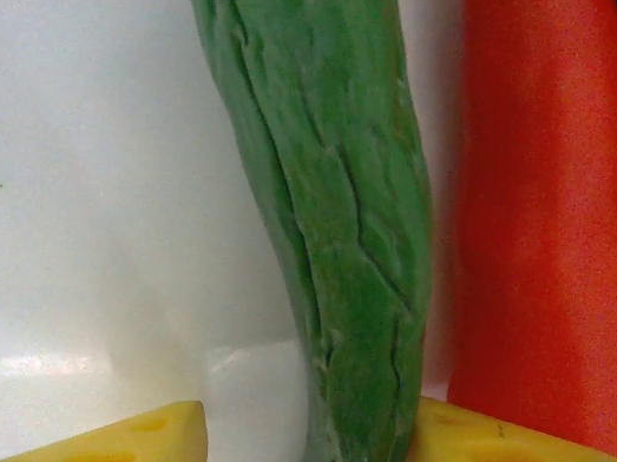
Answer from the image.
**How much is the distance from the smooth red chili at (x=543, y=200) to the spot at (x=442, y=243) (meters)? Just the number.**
0.023

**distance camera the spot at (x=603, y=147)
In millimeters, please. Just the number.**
69

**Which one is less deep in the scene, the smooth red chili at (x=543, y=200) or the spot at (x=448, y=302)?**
smooth red chili at (x=543, y=200)

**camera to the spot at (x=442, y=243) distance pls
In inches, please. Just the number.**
3.6

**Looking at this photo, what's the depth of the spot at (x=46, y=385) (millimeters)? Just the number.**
92

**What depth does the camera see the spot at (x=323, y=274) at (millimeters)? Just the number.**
66

